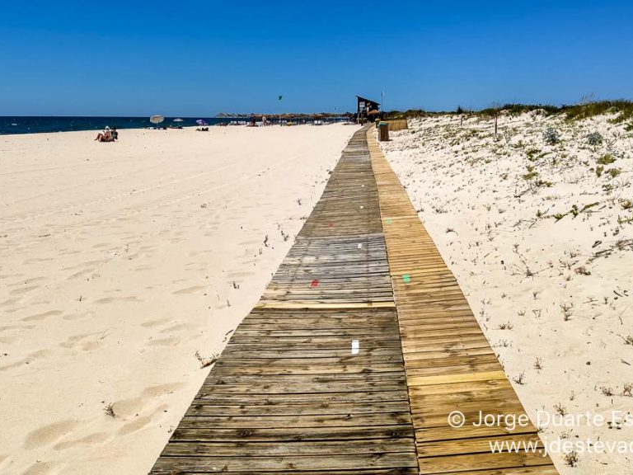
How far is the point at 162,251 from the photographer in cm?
742

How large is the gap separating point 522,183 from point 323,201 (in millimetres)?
4318

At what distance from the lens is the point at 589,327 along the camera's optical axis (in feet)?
13.6

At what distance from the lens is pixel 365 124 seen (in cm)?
5698

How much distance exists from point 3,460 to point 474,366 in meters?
3.48

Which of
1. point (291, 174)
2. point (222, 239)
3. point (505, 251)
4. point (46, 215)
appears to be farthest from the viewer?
point (291, 174)

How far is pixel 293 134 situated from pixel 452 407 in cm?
4752

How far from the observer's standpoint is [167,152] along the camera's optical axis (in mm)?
25845

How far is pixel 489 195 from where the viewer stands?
933cm

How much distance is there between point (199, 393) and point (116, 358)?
1.46m

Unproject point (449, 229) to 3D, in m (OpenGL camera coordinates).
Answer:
(2.30, 0.14, -7.71)

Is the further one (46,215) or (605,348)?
(46,215)

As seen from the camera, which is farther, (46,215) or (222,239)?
(46,215)

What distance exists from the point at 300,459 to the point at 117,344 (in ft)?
8.82

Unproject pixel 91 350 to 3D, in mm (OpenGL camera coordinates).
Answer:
(-2300, -1146, -4275)

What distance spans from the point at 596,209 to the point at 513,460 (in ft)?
17.7

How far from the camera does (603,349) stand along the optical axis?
149 inches

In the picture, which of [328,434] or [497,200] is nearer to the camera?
[328,434]

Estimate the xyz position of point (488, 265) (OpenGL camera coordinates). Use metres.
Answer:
(2.30, -0.38, -6.01)

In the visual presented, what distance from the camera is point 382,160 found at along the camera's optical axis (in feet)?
59.4

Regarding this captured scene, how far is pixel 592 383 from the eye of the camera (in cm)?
340

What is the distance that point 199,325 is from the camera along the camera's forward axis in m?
4.83

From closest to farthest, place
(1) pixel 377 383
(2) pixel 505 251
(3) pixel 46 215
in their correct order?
(1) pixel 377 383 → (2) pixel 505 251 → (3) pixel 46 215
